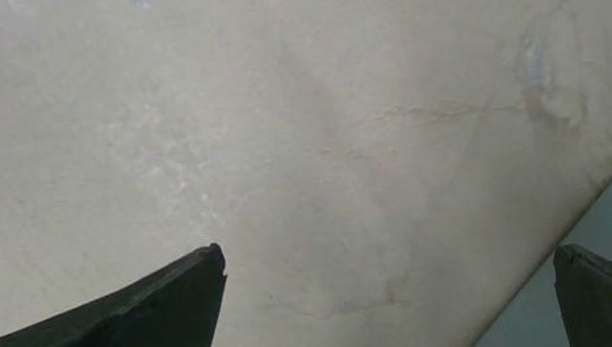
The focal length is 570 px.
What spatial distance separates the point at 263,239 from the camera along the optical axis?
24.9 centimetres

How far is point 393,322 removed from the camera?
0.263 m

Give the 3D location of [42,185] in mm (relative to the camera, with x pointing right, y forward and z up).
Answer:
(-101, 242, -4)

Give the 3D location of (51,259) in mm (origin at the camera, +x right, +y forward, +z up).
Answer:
(-102, 254, -35)

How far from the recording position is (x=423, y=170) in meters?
0.236

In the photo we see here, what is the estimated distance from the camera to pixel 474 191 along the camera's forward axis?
239 mm

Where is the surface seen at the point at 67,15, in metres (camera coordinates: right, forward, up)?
(-0.085, 0.218, 0.058)

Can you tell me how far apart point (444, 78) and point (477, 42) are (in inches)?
0.75

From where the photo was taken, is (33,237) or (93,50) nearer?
(93,50)

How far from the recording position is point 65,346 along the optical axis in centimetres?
8.5

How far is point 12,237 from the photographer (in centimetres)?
25.0

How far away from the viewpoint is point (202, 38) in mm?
219

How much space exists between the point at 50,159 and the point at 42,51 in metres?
0.042

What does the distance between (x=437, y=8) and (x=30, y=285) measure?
0.202 meters

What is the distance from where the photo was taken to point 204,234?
0.815 feet

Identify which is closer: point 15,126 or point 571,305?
point 571,305

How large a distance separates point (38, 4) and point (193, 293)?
0.464 ft

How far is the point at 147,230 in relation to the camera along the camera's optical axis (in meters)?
0.248

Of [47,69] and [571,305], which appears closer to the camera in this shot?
[571,305]

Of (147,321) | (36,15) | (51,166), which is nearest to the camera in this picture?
(147,321)

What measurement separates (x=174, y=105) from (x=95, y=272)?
0.265 ft

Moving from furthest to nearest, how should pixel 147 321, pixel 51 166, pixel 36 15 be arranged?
1. pixel 51 166
2. pixel 36 15
3. pixel 147 321

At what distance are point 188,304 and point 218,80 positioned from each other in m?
0.117
